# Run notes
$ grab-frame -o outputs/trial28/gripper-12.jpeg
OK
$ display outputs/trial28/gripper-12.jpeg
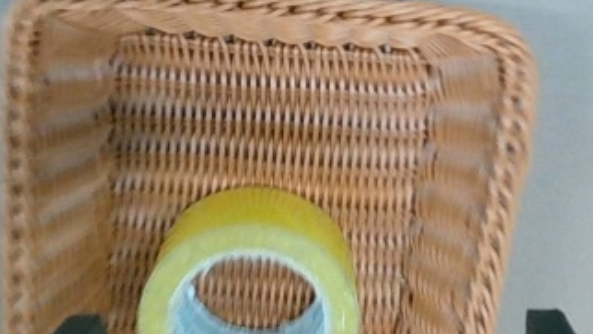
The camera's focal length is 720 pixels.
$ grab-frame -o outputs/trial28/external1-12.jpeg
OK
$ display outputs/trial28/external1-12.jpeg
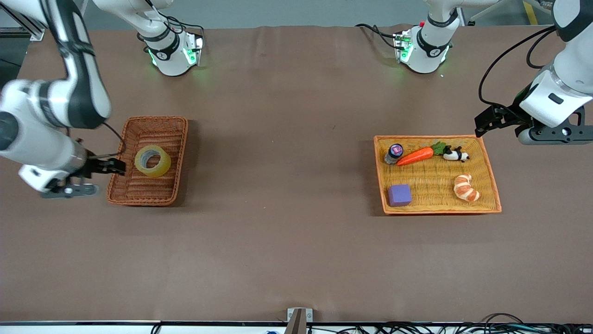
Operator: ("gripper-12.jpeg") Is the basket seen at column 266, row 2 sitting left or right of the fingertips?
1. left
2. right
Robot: 1.
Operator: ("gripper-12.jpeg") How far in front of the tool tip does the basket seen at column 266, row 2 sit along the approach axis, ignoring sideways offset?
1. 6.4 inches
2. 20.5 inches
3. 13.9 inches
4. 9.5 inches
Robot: 1.
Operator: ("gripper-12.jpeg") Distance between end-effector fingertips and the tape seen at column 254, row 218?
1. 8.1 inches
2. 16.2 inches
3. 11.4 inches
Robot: 1.
